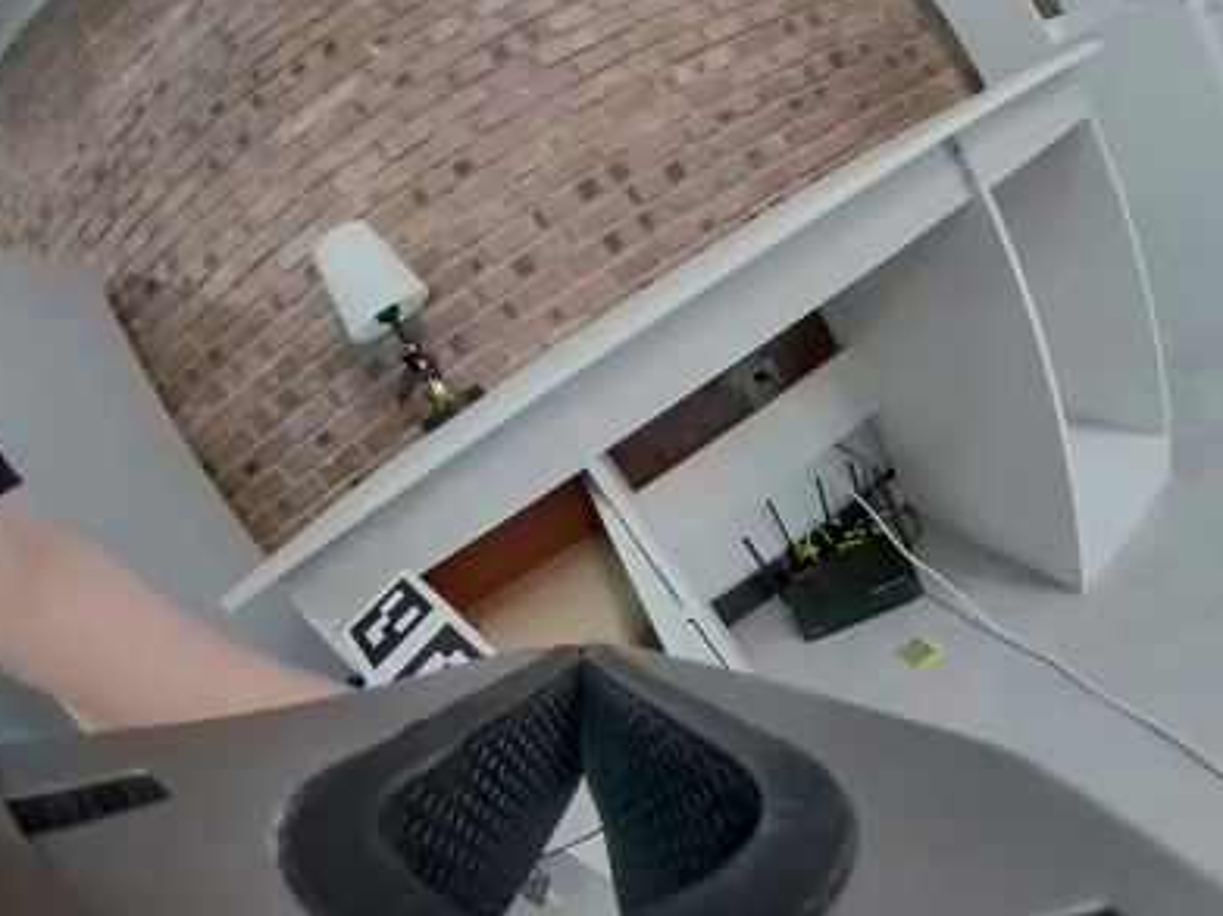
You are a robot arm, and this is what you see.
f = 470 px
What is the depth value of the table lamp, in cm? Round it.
Approximately 75 centimetres
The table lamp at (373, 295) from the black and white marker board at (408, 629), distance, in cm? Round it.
Approximately 64 centimetres
